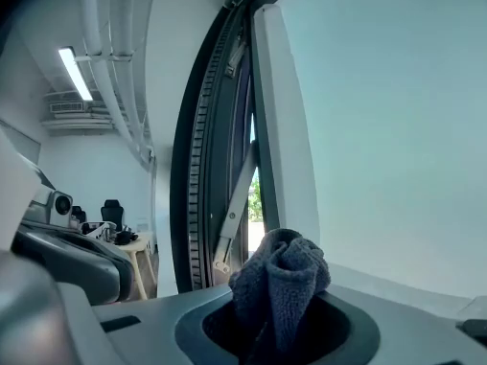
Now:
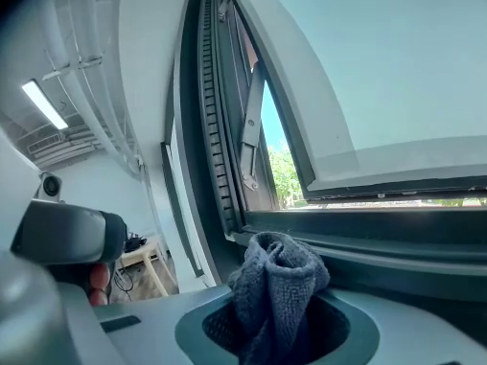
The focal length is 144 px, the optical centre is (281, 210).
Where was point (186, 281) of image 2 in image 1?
[166, 282]
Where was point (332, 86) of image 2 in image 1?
[315, 192]
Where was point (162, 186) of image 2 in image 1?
[166, 184]
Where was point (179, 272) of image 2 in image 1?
[161, 271]
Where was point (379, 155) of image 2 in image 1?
[338, 272]
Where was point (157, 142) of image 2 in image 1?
[169, 145]
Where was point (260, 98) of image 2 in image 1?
[246, 185]
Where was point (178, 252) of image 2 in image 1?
[166, 251]
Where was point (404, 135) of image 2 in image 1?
[365, 266]
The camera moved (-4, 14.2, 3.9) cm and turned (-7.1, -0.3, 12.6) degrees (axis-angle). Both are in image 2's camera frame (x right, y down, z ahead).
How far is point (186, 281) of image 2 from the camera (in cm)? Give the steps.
In image 1: (166, 282)
Lens distortion: too large to triangulate
Estimated depth ≈ 159.6 cm
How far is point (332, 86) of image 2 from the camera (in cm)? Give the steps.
In image 1: (315, 192)
Lens distortion: too large to triangulate
Estimated depth ≈ 20.0 cm
